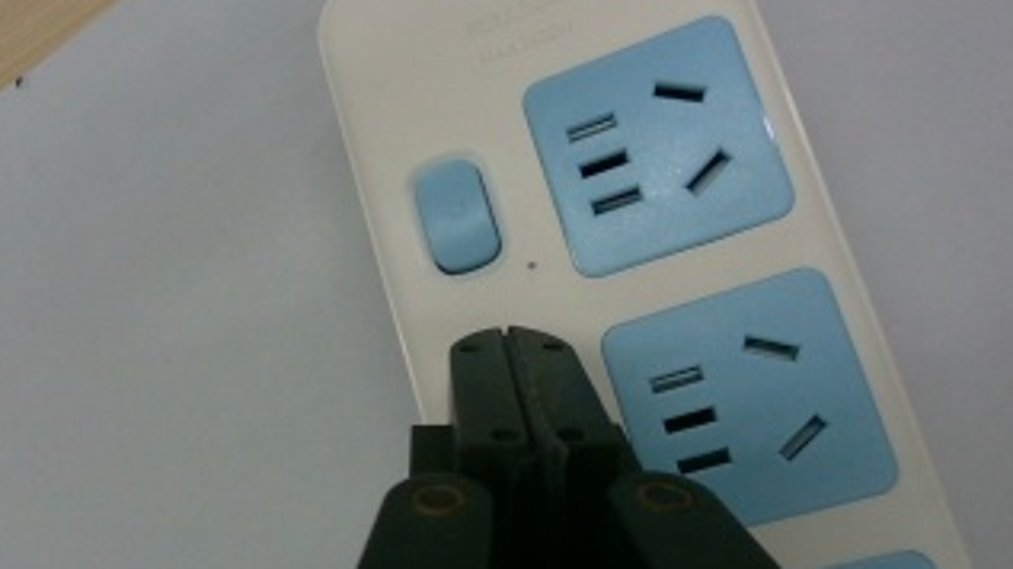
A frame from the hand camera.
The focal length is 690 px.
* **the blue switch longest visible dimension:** 0.019m
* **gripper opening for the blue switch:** 0.012m
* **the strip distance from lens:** 0.109m
